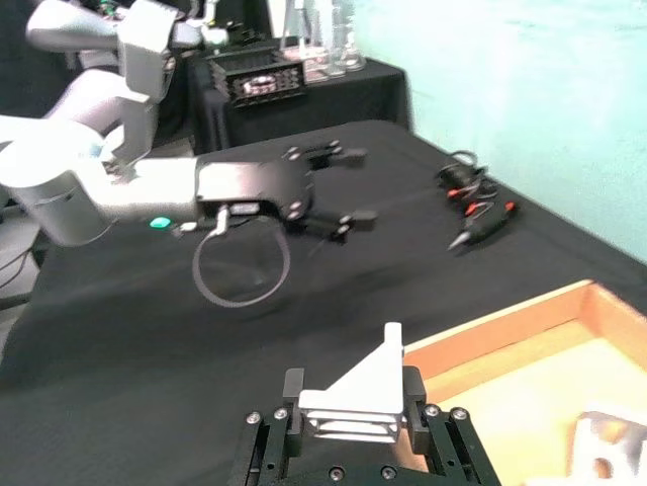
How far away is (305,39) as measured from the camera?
1.28 m

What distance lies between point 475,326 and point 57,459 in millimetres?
311

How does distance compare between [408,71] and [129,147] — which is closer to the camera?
[129,147]

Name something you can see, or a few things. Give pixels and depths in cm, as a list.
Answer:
- box wall (505, 339): 31.4 cm

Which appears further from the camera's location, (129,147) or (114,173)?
(114,173)

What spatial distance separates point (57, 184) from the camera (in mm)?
299

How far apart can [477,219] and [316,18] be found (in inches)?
40.58

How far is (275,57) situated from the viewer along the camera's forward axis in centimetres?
109.7

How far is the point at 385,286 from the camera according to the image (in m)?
0.39

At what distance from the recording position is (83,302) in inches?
15.97

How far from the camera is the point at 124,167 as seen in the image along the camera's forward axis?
30.9cm

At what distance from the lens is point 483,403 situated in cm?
28.1

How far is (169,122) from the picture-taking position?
2119 mm

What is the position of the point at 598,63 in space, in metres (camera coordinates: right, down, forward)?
(0.449, -0.294, 0.642)

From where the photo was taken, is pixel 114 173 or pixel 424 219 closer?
pixel 114 173

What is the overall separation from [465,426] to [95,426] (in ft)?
0.92

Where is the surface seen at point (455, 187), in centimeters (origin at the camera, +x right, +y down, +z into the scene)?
(16.5, -7.0, 49.3)

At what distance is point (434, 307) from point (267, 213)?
17.3 cm
